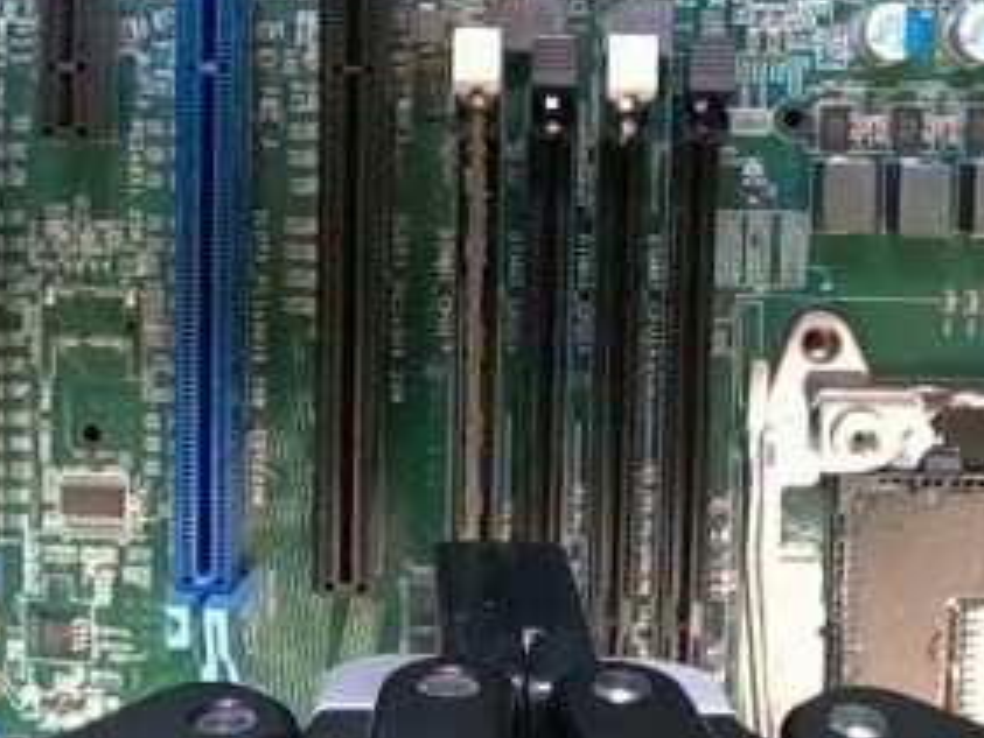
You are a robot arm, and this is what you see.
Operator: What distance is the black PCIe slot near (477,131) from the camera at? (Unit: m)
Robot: 0.181
